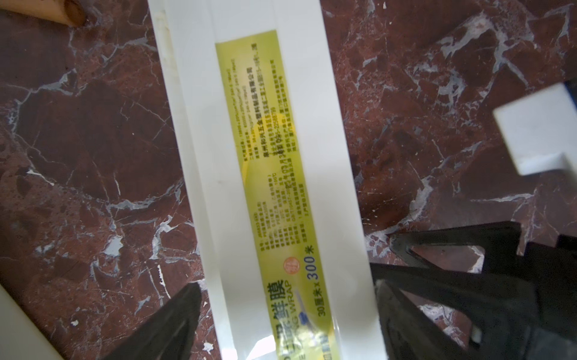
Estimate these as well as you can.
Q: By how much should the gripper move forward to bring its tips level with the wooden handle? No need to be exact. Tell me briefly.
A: Roughly 6 in ahead of the tips.
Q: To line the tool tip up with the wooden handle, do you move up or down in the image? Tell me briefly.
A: Direction: up.
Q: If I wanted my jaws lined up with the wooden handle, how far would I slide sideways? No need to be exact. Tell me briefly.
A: 7 in left or so.
